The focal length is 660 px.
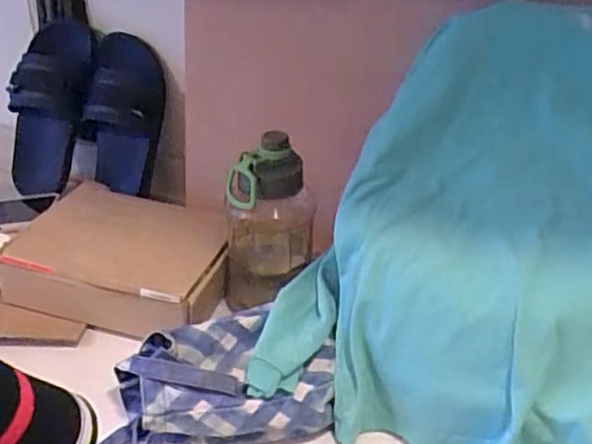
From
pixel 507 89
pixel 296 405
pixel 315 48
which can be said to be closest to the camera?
pixel 296 405

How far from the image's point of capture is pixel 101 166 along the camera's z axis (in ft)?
3.671

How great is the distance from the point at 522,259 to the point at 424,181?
132 millimetres

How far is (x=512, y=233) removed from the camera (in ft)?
2.191

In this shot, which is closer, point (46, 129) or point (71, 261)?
point (71, 261)

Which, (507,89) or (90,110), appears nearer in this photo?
(507,89)

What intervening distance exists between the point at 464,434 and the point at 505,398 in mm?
62

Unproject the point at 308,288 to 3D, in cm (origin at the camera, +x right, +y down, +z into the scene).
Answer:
(1.5, 7.8, 76.5)

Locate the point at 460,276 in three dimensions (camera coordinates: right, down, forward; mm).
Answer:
(160, 54, 652)

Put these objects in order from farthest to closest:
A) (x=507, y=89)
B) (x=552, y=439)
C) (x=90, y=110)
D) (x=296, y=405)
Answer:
(x=90, y=110), (x=507, y=89), (x=296, y=405), (x=552, y=439)

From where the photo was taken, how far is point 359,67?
34.72 inches

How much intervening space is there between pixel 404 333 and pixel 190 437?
240 millimetres

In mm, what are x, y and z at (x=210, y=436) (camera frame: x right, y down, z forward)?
(-85, 214, 653)

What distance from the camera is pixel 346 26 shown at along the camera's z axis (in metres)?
0.815

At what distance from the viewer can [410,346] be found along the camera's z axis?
0.651 m

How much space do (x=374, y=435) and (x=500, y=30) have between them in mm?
469

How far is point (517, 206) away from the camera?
0.689 metres

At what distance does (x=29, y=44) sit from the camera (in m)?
1.092

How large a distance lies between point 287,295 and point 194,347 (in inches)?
4.96

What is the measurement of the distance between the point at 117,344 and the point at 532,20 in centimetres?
62.5

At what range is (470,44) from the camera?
761 mm

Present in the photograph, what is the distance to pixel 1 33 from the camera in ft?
3.665
